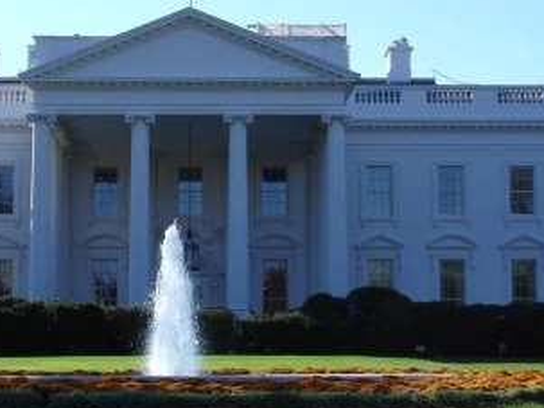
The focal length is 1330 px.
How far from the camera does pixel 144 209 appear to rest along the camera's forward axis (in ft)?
149

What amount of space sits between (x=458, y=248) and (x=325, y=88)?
29.4ft

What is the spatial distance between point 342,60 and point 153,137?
299 inches

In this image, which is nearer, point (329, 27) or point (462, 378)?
point (462, 378)

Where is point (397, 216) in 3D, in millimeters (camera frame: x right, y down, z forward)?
(4729, 467, 50506)

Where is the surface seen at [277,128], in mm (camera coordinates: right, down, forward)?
(191, -2731, 48206)

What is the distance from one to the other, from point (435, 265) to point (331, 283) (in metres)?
6.46

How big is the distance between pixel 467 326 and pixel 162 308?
15.7 m

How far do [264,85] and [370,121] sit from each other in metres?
6.26

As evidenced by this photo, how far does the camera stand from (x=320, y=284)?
1889 inches

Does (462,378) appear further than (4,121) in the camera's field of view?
No

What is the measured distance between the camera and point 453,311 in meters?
41.0

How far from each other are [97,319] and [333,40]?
556 inches

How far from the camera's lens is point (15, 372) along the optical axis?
2310 cm

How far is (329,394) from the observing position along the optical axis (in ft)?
56.4

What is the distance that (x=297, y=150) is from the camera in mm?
51164

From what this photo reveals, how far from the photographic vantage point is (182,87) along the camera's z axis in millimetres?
45446

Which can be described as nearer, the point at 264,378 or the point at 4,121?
the point at 264,378

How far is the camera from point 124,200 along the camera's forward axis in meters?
50.3

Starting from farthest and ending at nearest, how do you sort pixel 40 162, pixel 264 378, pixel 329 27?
pixel 329 27 > pixel 40 162 > pixel 264 378

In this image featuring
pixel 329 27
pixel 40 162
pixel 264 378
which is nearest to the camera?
pixel 264 378

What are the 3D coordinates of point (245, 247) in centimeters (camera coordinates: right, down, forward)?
(-92, 146, 4528)

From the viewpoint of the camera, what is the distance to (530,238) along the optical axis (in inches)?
1986
